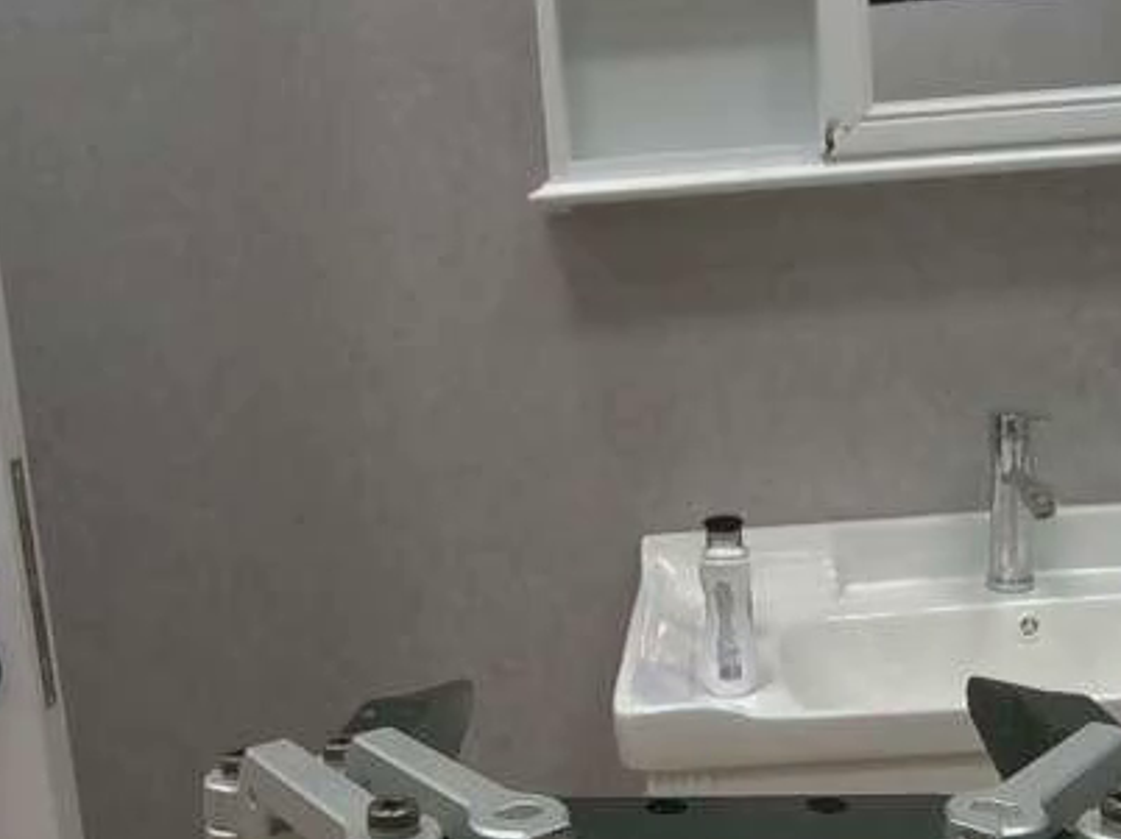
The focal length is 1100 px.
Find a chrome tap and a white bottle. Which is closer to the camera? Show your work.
Chrome tap: at (1016, 491), depth ≈ 115.6 cm
White bottle: at (726, 572), depth ≈ 90.3 cm
Depths: 90.3 < 115.6
Closer: white bottle
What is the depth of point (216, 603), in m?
1.289
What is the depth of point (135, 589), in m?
1.289
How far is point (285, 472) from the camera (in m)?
1.264
